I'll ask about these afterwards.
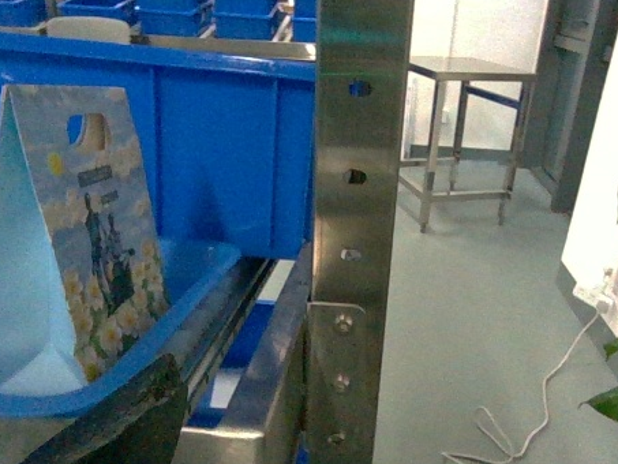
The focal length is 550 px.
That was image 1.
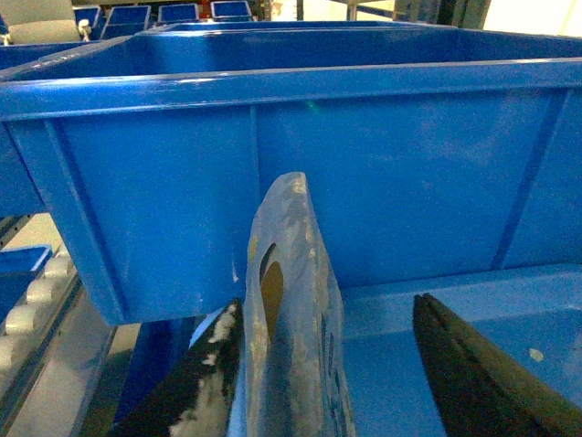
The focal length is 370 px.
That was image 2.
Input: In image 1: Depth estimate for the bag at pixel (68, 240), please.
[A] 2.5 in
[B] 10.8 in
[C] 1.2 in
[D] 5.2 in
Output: B
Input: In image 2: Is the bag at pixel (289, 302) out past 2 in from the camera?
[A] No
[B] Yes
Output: B
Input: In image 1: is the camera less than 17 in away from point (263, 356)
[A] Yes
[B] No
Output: A
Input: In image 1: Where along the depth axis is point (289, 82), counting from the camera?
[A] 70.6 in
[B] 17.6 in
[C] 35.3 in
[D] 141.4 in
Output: B
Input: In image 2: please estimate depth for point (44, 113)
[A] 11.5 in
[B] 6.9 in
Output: B
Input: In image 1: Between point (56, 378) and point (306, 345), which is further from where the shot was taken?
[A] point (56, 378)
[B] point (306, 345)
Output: B
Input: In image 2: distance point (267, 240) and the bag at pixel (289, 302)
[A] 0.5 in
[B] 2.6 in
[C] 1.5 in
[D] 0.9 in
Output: C
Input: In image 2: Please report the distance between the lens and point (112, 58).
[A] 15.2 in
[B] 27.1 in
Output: A
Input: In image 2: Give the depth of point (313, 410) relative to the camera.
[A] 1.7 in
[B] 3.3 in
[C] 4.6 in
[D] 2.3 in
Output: B
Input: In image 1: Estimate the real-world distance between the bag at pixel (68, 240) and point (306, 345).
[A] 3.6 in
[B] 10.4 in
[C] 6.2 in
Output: C
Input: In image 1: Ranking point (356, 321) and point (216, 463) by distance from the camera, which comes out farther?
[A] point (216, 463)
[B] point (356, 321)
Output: B
